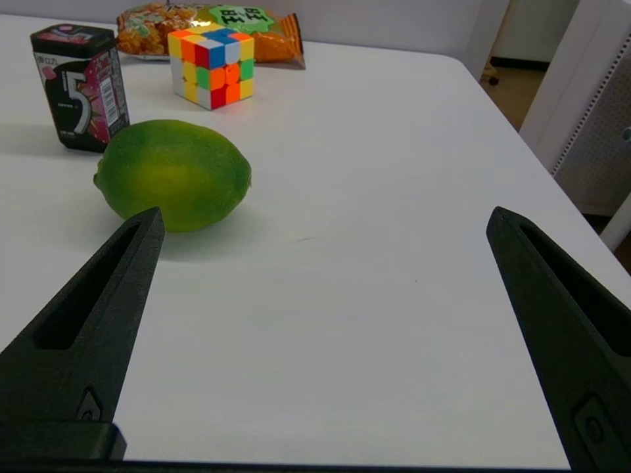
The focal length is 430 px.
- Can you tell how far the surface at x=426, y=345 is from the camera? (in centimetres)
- about 26.2 cm
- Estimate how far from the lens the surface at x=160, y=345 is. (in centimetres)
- about 22.6 cm
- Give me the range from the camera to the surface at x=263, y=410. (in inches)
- about 8.3 in
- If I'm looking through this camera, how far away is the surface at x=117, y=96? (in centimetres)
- about 34.4 cm
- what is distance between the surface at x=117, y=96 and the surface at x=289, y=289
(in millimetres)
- about 228 mm
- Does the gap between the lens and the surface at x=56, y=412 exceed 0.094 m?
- no
